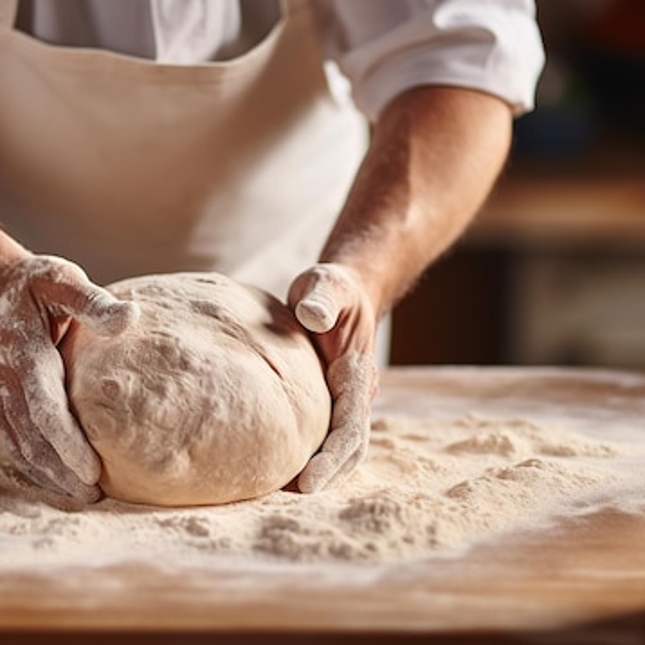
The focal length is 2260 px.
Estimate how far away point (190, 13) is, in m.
1.964
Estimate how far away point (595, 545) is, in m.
1.515
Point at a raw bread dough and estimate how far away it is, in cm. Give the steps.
Location: (199, 393)
Endpoints: (69, 382), (328, 404)
Size in the image = sqrt((328 - 69)^2 + (404 - 382)^2) = 260 px
Actual size ≈ 18.5 cm
Depth = focal length * actual size / size in the image = 2260 * 18.5 / 260 = 160.8 cm
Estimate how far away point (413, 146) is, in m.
1.878
